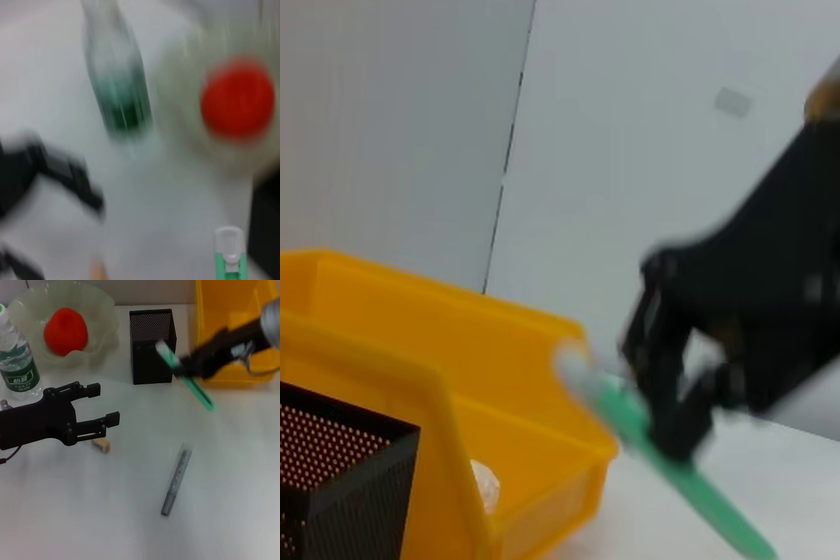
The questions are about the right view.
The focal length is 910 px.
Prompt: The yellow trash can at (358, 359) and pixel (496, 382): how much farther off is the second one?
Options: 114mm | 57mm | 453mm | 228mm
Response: 114mm

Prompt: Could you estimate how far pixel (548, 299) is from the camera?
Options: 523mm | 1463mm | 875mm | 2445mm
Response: 875mm

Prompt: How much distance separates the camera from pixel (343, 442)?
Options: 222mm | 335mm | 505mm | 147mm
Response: 335mm

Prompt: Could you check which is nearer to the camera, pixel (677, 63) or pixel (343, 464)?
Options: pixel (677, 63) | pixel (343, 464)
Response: pixel (343, 464)

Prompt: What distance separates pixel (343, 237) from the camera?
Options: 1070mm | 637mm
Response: 637mm

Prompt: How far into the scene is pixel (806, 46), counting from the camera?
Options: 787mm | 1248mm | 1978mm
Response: 787mm

